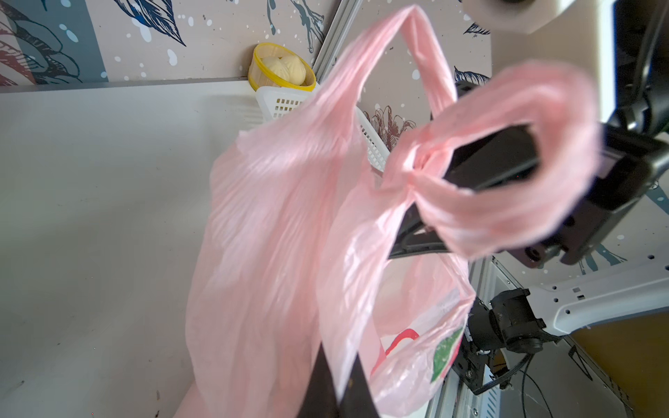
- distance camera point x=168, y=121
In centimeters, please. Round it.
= 41
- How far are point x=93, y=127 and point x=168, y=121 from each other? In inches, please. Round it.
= 4
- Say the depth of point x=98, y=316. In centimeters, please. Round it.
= 25
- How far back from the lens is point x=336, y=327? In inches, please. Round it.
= 3
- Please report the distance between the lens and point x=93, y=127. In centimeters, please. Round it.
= 35
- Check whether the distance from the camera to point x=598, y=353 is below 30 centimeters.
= No.
